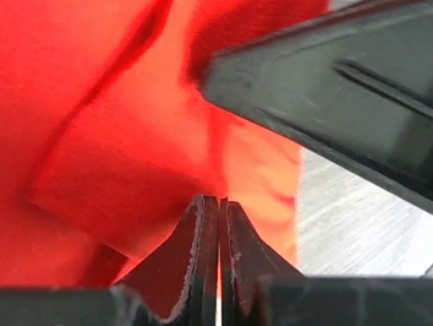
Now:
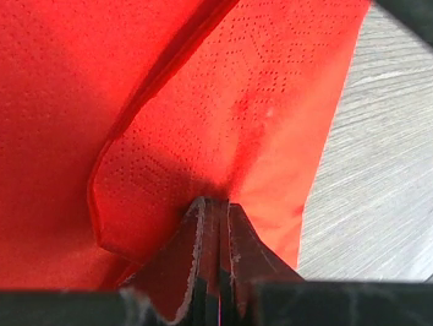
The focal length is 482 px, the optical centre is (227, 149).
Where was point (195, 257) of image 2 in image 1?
on the gripper
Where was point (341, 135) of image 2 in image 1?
hidden
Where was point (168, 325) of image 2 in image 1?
on the gripper
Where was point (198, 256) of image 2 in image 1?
on the gripper
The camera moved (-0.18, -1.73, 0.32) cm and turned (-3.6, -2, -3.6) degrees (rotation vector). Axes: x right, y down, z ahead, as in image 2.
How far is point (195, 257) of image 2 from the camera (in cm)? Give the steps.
Match in image 1: it moves with the camera, so can't triangulate
Depth ≈ 9.3 cm
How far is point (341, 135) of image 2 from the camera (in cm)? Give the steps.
Match in image 1: hidden, so can't triangulate
Depth ≈ 20.8 cm
